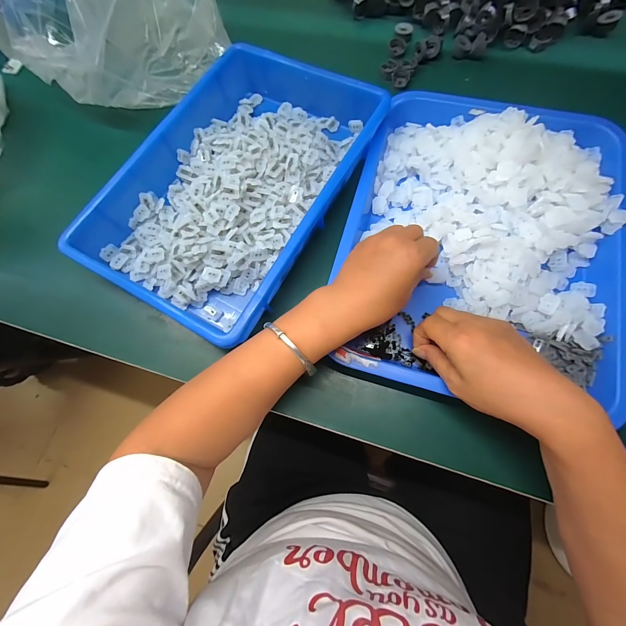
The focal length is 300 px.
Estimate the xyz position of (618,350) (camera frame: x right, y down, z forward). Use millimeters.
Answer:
(297, 37, 289)

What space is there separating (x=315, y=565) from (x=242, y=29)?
0.788 meters

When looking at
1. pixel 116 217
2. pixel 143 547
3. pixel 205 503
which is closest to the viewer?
pixel 143 547

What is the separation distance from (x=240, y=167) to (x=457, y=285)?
0.981ft

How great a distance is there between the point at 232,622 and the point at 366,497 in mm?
298

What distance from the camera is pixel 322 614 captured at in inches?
8.41

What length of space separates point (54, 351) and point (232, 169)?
1.194 m

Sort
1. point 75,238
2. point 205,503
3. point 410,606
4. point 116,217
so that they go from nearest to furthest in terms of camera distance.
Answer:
point 410,606 < point 75,238 < point 116,217 < point 205,503

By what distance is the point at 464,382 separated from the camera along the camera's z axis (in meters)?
0.254

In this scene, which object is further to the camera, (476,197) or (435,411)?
(476,197)

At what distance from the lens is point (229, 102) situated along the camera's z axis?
46.0 centimetres

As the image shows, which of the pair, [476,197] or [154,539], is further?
[476,197]

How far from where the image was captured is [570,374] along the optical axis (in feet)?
1.011

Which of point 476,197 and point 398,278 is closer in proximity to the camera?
point 398,278

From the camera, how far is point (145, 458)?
23.8cm

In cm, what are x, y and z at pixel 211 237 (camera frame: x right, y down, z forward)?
(-12.3, -9.1, 36.0)

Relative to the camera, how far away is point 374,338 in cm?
33.9

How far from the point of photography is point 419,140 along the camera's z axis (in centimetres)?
39.5

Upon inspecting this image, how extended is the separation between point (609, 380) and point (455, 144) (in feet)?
1.026

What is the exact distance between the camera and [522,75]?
461 mm

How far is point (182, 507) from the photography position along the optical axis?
226 mm

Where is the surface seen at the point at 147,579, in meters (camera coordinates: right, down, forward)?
(-0.104, 0.168, 0.187)

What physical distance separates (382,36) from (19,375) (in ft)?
4.711
